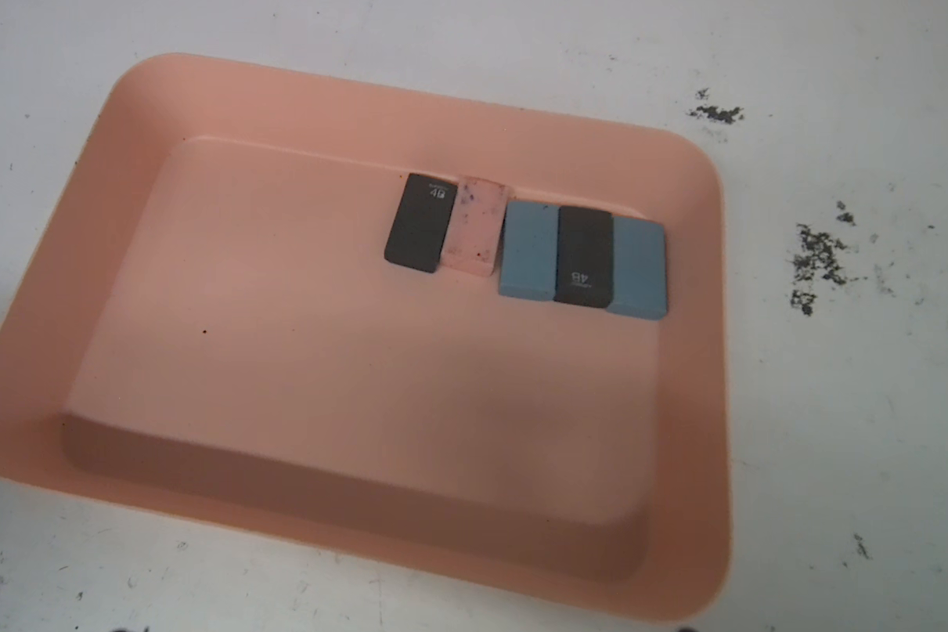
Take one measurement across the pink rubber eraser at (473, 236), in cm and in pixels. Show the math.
Real size: about 4.6 cm
Edge pixels: (465, 271), (487, 181)
Size in the image = sqrt((487 - 465)^2 + (271 - 181)^2) = 93 px
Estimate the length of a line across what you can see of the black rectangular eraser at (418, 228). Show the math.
Real size: about 4.6 cm
Edge pixels: (408, 267), (432, 177)
Size in the image = sqrt((432 - 408)^2 + (267 - 177)^2) = 93 px
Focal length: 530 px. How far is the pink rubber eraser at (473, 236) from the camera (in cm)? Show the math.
Depth = focal length * real size / size in the image = 530 * 4.6 / 93 = 26.2 cm
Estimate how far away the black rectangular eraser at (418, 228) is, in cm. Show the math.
Depth = focal length * real size / size in the image = 530 * 4.6 / 93 = 26.2 cm
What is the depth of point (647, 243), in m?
0.25
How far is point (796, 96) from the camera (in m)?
0.29
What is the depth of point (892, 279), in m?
0.25
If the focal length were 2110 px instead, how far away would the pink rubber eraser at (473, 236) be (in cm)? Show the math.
Depth = focal length * real size / size in the image = 2110 * 4.6 / 93 = 104.4 cm
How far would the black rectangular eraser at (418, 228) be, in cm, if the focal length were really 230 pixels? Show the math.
Depth = focal length * real size / size in the image = 230 * 4.6 / 93 = 11.4 cm
